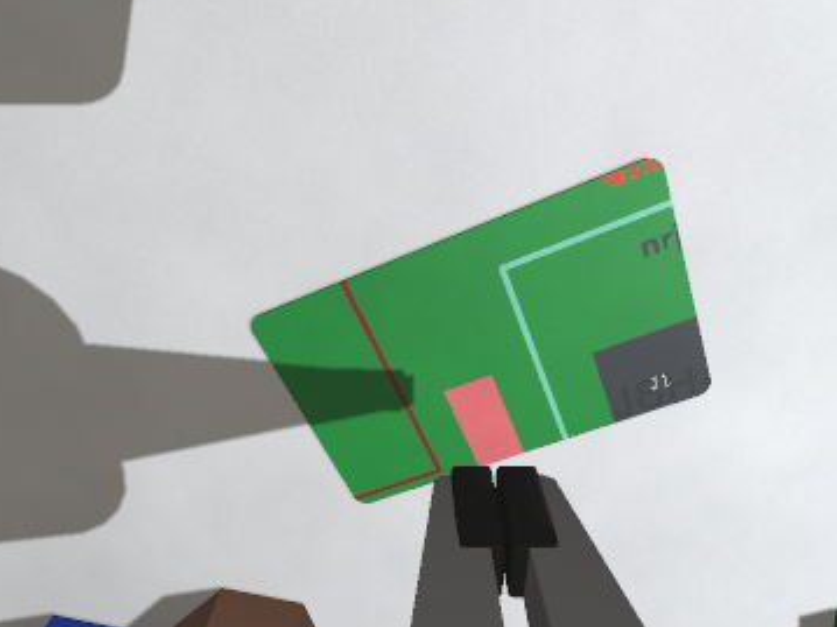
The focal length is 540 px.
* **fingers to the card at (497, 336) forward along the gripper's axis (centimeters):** 3.2
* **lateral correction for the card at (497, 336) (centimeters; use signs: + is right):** +0.5
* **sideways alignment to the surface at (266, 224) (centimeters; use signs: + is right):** -4.1
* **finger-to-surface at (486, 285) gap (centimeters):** 4.0
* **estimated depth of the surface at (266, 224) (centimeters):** 10.3
